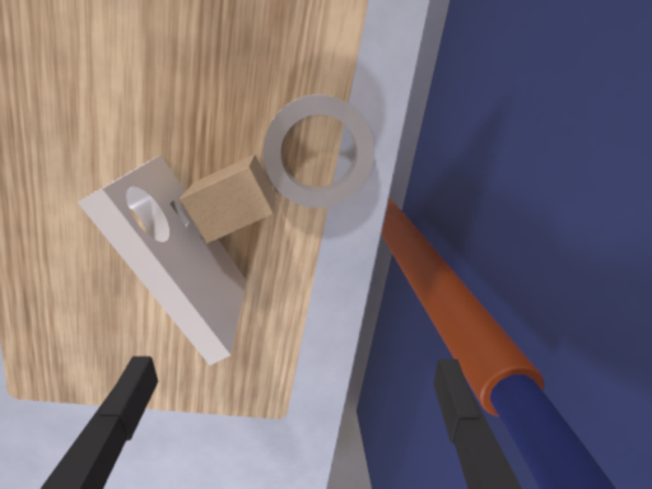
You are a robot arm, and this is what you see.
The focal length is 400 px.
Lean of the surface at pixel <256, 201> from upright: 89 degrees
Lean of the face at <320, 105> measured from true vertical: 90 degrees
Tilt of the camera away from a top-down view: 23 degrees
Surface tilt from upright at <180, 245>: 0 degrees
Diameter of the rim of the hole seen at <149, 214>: 0.05 metres
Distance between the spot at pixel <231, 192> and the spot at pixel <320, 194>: 0.09 metres
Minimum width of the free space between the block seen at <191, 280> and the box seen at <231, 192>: 0.01 metres
